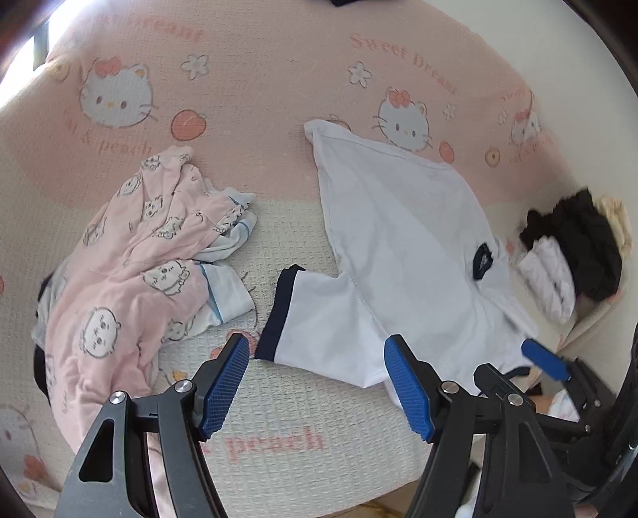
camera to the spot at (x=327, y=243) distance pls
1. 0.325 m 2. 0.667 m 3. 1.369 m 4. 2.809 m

1. 0.325 m

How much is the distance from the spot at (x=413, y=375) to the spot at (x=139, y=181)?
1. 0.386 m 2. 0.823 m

1. 0.386 m

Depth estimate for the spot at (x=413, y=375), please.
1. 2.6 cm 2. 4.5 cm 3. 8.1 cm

3. 8.1 cm

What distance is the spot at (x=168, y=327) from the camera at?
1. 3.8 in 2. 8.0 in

2. 8.0 in

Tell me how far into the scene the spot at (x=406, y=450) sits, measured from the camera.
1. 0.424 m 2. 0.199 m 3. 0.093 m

2. 0.199 m

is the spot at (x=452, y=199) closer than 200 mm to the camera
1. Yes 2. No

2. No

